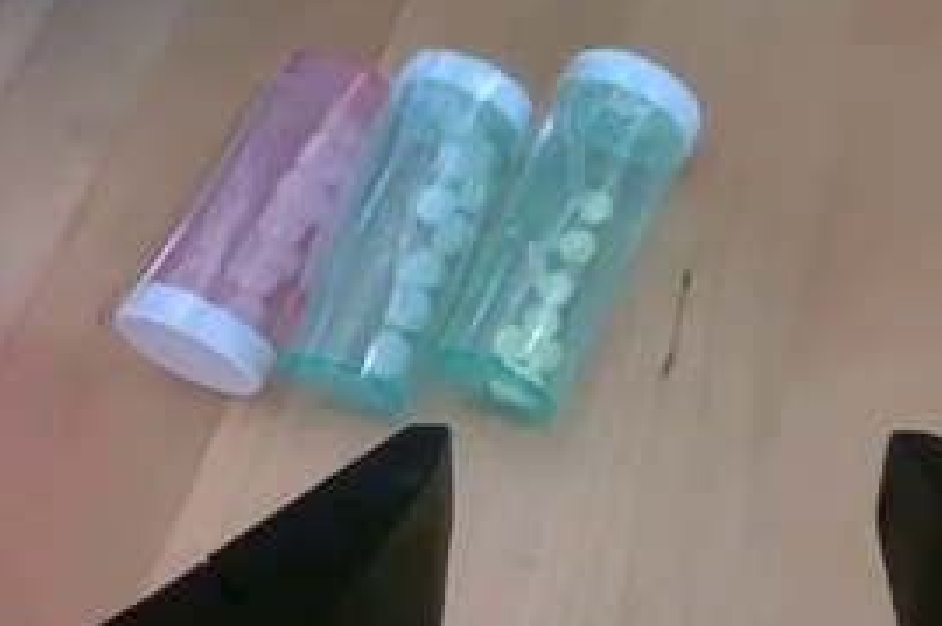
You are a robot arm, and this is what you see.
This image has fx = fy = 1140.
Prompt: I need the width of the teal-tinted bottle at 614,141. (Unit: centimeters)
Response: Somewhere near 2.4 cm.

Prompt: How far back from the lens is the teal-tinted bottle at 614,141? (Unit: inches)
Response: I'd say 7.9 in.

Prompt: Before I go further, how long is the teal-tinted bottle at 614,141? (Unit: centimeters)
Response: 6.7 cm, roughly.

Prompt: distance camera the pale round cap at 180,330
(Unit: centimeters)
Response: It's 18.8 cm away.

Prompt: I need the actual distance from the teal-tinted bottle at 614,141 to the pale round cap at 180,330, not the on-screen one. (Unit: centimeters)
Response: ~8.0 cm

